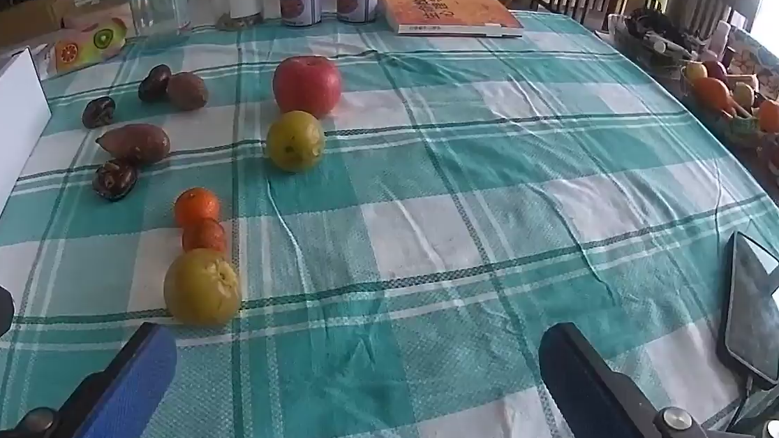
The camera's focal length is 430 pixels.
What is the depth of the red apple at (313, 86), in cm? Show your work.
Real size ≈ 6.8 cm
Endpoints: (273, 79), (341, 91)
Apparent size = sqrt((341 - 273)^2 + (91 - 79)^2) = 69 px
Distance = focal length * real size / apparent size = 430 * 6.8 / 69 = 42.4 cm
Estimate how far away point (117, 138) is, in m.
0.357
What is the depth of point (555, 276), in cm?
29.0
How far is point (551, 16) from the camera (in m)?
0.718
